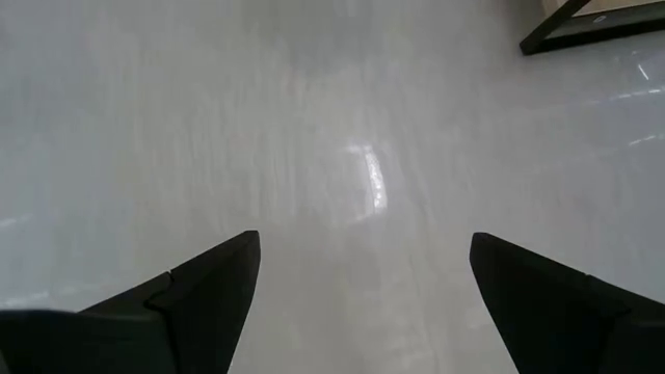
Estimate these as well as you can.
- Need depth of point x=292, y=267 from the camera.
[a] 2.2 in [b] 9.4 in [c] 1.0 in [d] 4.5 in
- b
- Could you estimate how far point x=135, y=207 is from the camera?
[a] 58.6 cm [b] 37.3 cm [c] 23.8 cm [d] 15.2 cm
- c
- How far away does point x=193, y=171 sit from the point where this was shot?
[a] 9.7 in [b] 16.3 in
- a
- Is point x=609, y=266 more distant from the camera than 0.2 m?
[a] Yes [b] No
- a
